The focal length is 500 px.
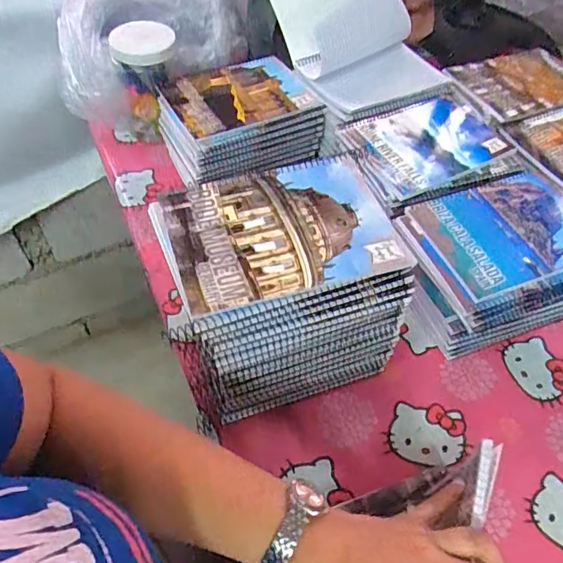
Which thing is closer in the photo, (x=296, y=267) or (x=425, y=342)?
(x=296, y=267)

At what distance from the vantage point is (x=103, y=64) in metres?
0.756

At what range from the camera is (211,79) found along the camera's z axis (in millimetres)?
752

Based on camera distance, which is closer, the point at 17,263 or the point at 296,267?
the point at 296,267

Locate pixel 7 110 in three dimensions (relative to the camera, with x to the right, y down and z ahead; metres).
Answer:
(-0.482, -0.301, 0.887)

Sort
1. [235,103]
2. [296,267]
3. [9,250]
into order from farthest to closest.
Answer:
1. [9,250]
2. [235,103]
3. [296,267]

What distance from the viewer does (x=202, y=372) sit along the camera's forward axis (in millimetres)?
446

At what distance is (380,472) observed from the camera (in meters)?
0.531

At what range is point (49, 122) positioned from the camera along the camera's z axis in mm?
893

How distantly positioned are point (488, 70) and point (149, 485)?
0.777 m

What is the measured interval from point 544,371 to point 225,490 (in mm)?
450

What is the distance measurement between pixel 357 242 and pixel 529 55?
2.025 feet

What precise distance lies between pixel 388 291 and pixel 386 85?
48.2 cm

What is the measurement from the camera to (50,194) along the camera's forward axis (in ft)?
3.307

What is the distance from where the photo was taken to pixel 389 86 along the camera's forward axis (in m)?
0.818

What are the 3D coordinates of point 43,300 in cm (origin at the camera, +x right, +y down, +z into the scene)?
(-57.2, 4.5, 120.9)

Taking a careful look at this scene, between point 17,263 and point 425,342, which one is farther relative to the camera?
point 17,263

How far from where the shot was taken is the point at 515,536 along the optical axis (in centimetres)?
49.6

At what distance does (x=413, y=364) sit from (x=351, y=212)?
233 mm

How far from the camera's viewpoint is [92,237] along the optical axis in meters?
1.151

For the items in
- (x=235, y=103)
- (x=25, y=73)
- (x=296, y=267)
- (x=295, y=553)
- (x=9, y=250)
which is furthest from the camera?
(x=9, y=250)

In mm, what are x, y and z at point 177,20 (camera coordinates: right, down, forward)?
(-171, -430, 828)

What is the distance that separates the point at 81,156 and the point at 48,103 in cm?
13.6
